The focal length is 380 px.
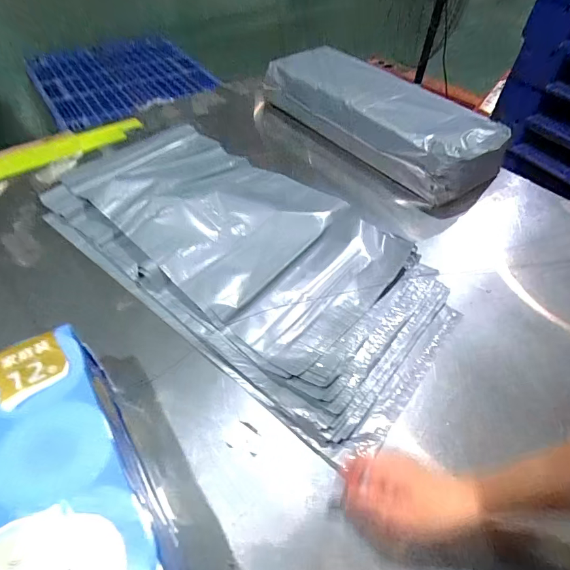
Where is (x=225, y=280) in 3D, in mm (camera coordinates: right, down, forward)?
(-100, -8, 632)

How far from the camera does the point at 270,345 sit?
1.836ft

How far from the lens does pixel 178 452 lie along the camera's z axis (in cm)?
47.2

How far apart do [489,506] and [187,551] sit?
1.024 feet

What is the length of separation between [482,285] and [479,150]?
27.8 cm

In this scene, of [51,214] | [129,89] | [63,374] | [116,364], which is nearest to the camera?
[63,374]

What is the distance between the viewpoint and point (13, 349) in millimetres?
434

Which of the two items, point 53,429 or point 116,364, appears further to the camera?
point 116,364

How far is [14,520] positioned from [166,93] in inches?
106.47

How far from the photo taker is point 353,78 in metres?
0.914

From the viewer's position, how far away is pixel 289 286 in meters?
0.632

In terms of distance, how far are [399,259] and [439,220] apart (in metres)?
0.274

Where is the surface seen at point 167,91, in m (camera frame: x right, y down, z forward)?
(-0.784, -1.290, 2.513)

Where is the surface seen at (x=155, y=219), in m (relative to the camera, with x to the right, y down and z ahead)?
(-0.234, -0.119, 0.679)

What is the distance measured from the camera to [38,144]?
89.6 centimetres

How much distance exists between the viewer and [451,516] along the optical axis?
0.372 metres

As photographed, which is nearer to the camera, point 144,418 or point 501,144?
point 144,418

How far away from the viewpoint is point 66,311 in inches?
23.76

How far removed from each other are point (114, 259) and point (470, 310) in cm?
62.0

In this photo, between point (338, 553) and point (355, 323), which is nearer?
point (338, 553)

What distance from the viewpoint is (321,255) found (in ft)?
2.181

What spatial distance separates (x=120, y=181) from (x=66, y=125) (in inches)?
81.91

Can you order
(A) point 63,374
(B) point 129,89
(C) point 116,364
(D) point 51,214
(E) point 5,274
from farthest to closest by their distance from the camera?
(B) point 129,89 → (D) point 51,214 → (E) point 5,274 → (C) point 116,364 → (A) point 63,374
